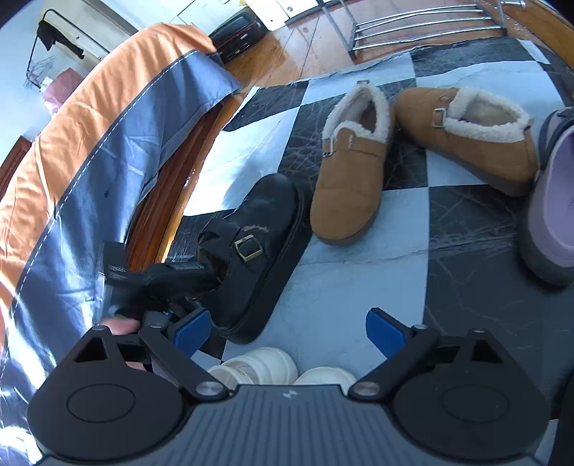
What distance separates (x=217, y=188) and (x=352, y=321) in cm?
42.7

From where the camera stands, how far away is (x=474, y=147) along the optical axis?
0.231m

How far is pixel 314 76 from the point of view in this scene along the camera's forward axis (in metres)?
0.588

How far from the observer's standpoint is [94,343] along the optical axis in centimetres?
7.0

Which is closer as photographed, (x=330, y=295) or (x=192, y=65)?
(x=330, y=295)

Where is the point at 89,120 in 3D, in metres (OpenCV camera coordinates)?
(-0.445, -0.282, 0.426)

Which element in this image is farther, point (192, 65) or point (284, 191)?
point (192, 65)

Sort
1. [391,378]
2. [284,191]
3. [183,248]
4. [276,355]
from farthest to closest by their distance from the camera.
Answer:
[183,248] → [284,191] → [276,355] → [391,378]

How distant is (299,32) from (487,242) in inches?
44.73

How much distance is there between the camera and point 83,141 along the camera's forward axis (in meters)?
0.419

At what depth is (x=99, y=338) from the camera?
0.072 meters

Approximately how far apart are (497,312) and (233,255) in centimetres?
32.1

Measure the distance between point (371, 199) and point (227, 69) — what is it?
125.2 centimetres

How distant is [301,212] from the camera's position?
0.363m

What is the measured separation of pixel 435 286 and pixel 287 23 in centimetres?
147.6

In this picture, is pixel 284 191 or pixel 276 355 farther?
pixel 284 191

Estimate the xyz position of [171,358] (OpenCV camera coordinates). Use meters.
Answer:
(-0.033, 0.032, 0.067)

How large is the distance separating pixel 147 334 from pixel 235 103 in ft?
2.840

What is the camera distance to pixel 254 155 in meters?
0.558

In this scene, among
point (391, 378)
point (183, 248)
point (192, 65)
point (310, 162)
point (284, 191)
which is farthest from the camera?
point (192, 65)

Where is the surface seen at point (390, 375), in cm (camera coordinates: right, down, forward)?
(2.7, 3.4, 6.0)

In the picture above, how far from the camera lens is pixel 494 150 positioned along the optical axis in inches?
8.18

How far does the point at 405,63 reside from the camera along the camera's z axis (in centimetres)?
42.8
